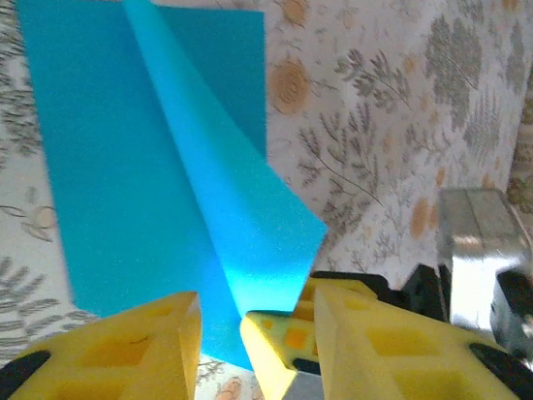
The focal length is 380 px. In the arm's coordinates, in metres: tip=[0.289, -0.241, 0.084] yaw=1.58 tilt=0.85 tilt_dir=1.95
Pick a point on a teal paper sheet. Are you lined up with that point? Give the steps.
Teal paper sheet: at (172, 201)
Going straight down, the gripper lands at: (126, 242)
Gap right in the image ≈ 0.019 m
Gap up in the image ≈ 0.012 m
Image right, in the arm's axes = (cos(yaw), sin(yaw)) = (cos(1.58), sin(1.58)) = (-0.009, 1.000)
Image up, in the arm's axes = (-sin(yaw), cos(yaw)) = (-1.000, -0.009)
Move = gap right · image right + gap up · image up = 0.019 · (-0.009, 1.000) + 0.012 · (-1.000, -0.009) = (-0.012, 0.019) m
New position = tip + move = (0.289, -0.241) + (-0.012, 0.019) = (0.277, -0.222) m
Length of the move = √((-0.012)² + 0.019²) = 0.022 m
Lined up (within 0.02 m)? 0.022 ≥ 0.02, so no
